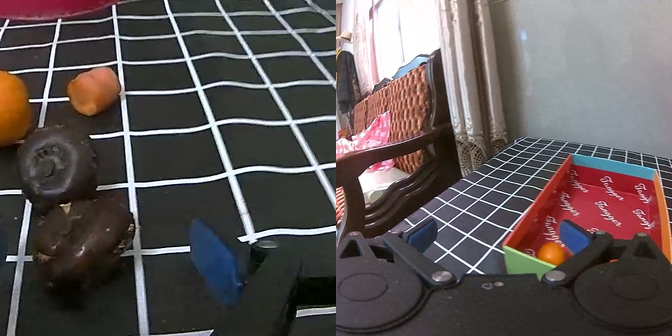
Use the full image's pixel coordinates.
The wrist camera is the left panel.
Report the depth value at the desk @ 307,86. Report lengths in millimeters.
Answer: 269 millimeters.
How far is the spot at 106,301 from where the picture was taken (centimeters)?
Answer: That's 15.5 centimeters.
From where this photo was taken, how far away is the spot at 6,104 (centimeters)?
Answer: 20.0 centimeters or so.
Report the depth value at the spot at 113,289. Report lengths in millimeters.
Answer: Close to 159 millimeters.
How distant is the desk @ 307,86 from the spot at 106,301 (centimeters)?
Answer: 18.6 centimeters or so.
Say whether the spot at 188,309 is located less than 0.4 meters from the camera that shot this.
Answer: Yes
